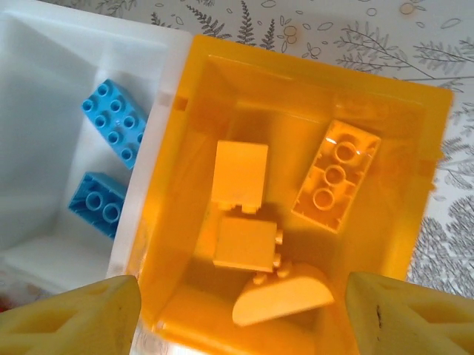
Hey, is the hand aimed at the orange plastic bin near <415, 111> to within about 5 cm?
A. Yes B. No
B.
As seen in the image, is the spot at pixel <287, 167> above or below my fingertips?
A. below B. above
B.
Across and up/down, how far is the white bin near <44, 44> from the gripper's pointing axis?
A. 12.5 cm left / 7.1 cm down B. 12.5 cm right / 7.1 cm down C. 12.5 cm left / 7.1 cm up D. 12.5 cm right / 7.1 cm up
C.
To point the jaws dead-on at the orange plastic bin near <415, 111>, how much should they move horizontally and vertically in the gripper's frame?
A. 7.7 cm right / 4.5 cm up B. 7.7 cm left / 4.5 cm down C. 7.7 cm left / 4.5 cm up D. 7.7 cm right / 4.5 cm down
A.
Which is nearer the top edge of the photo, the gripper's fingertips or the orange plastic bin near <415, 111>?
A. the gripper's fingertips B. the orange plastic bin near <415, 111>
B.
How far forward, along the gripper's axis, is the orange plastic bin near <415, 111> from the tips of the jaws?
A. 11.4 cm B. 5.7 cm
B.
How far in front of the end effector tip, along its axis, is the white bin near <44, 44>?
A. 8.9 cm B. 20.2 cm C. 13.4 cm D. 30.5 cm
C.
